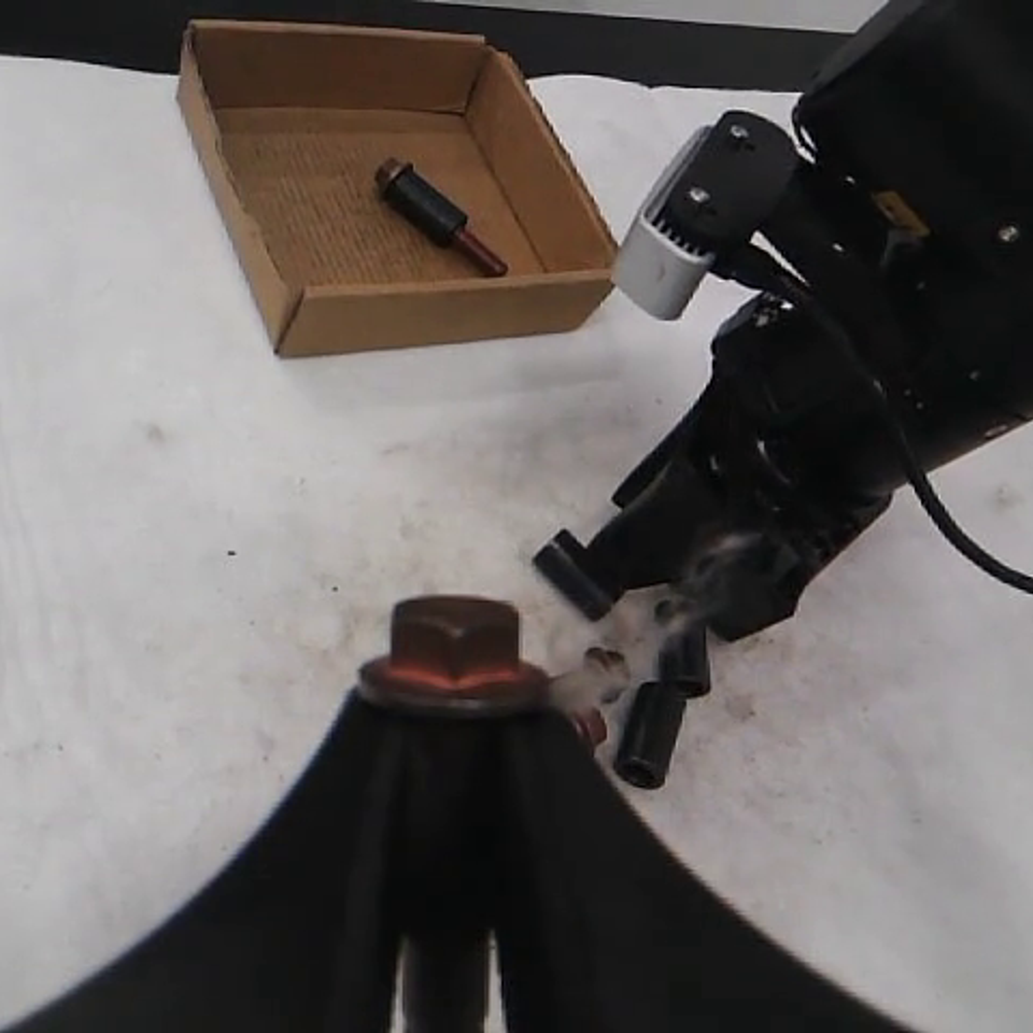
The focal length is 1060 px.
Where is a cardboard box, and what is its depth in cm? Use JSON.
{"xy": [384, 323], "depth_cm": 42.6}
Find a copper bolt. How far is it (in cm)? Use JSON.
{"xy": [450, 642], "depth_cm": 10.6}
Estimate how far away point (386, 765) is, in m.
0.096
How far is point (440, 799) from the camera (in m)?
0.104
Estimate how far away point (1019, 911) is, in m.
0.400
